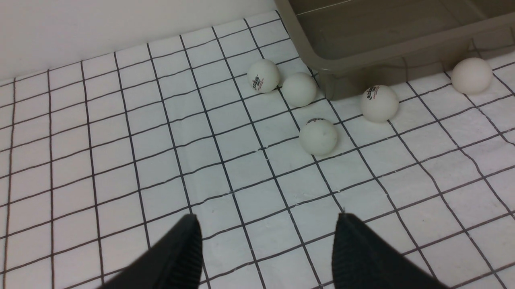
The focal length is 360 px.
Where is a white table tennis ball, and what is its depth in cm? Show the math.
Position in the image: (380, 101)
Edges: (379, 85), (379, 122)
Size in pixels = 122 - 85 = 37 px
True size ≈ 4.1 cm
Depth = focal length * true size / size in pixels = 360 * 4.1 / 37 = 39.9 cm
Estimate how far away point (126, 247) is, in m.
0.363
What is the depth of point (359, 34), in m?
0.486
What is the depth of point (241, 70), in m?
0.480
